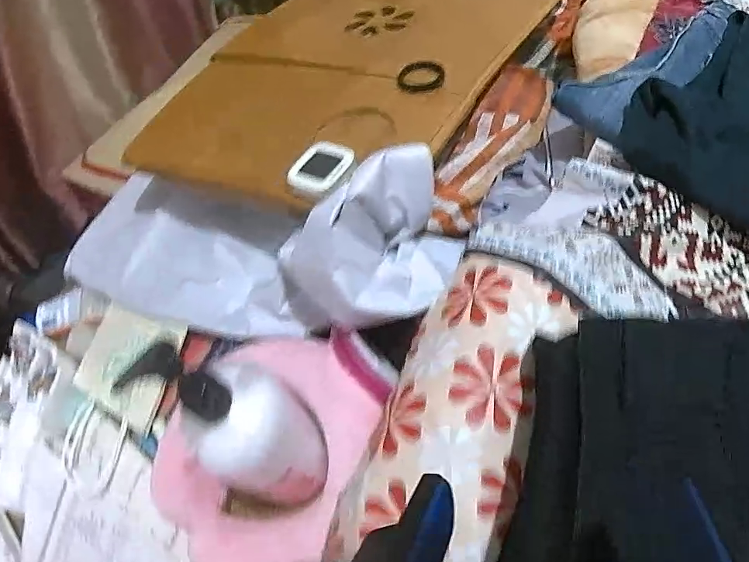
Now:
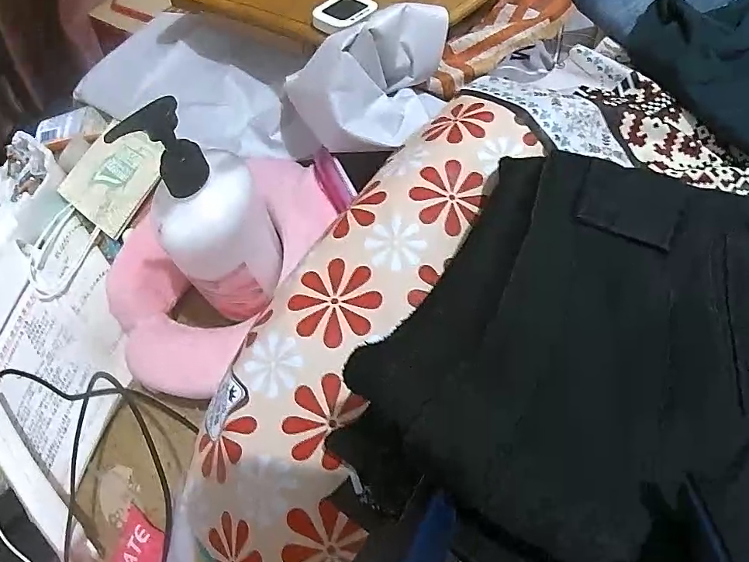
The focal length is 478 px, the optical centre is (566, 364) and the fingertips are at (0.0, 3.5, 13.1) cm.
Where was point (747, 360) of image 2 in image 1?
out of view
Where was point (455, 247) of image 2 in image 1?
[510, 445]
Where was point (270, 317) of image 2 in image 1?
[343, 542]
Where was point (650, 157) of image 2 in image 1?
[675, 277]
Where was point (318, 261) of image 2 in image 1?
[376, 483]
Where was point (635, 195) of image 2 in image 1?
[676, 354]
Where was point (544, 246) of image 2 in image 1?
[601, 445]
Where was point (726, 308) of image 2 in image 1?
out of view
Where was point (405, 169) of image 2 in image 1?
[436, 366]
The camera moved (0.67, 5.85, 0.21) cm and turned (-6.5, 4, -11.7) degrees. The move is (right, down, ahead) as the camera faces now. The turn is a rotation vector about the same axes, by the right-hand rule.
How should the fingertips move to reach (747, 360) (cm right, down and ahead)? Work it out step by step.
Match in image 1: out of view, so can't triangulate
Estimated depth ≈ 16.7 cm
Right of the camera ≈ 6.6 cm
Down from the camera ≈ -0.1 cm
From the fingertips = (right, down, depth) - fingertips = (6.6, -0.1, 16.7) - (0.0, 3.5, 13.1) = (6.6, -3.6, 3.6) cm
Between the fingers? no
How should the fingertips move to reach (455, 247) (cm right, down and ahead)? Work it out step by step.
Match in image 1: (510, 445)
Lens distortion: small
Without the rotation = (510, 445) rotated by (6.5, -4, 11.7) degrees = (467, 375)
Parallax in y = 375 - 247 = 128 px
Pixels from centre = 375 - 364 = 11 px
Depth = (focal length × move down - pixels from centre × move ahead) / parallax = (478 × 5.85 - 11 × 0.21) / 128 = (2796.3 - 2.31) / 128 = 2793.99 / 128 = 21.8 cm
Right of the camera ≈ -5.3 cm
Down from the camera ≈ -5.5 cm
From the fingertips = (right, down, depth) - fingertips = (-5.3, -5.5, 21.8) - (0.0, 3.5, 13.1) = (-5.3, -9.0, 8.7) cm
Between the fingers? no
